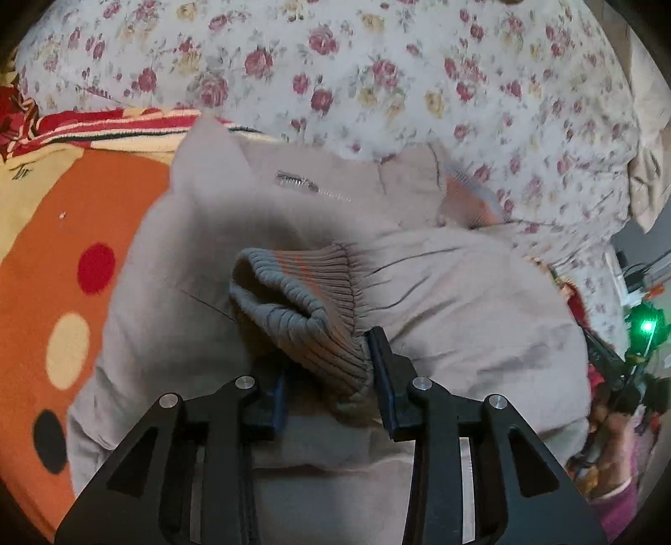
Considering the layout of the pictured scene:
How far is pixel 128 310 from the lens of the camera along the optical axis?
0.079 m

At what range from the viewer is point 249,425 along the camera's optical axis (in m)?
0.063

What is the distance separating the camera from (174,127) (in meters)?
0.167

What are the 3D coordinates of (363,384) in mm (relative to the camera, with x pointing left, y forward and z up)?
(-12, 93, -41)

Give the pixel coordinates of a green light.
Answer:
[646, 327]

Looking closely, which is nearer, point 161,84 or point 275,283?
point 275,283

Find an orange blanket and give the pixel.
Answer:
(63, 235)

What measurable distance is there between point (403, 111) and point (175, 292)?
232 millimetres

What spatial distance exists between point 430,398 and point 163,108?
11.07 inches

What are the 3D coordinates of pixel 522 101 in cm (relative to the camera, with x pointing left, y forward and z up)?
(-24.4, 20.7, 22.4)

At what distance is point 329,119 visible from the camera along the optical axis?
200 mm

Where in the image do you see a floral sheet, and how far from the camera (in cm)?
[376,71], 17.8 cm

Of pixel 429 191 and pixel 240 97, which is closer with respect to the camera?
pixel 240 97

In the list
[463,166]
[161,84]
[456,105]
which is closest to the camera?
[161,84]

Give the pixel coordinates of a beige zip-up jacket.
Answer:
(461, 301)

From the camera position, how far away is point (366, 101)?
19.3 cm

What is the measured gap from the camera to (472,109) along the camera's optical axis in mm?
205

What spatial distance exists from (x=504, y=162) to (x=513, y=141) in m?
0.035

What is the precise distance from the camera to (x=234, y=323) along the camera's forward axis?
0.098 m

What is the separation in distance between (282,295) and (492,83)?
1.053ft

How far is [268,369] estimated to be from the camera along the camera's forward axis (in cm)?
8.6
